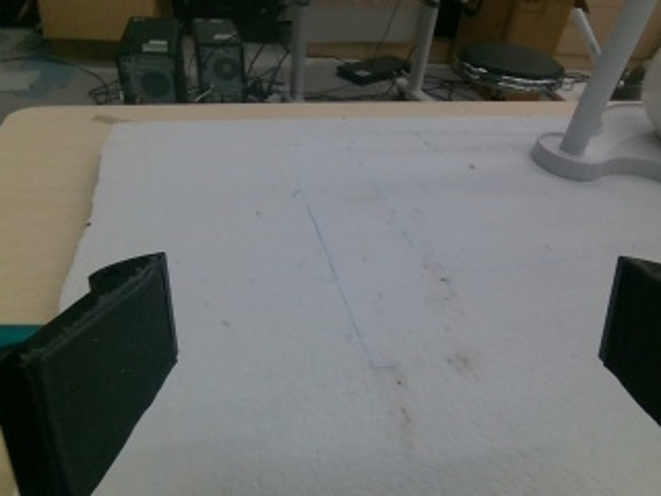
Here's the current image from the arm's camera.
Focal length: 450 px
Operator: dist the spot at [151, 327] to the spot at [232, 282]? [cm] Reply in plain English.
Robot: Around 16 cm, point to point.
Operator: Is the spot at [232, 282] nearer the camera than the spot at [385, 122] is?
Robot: yes
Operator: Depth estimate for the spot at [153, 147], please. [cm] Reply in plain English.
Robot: Roughly 34 cm from the viewpoint.
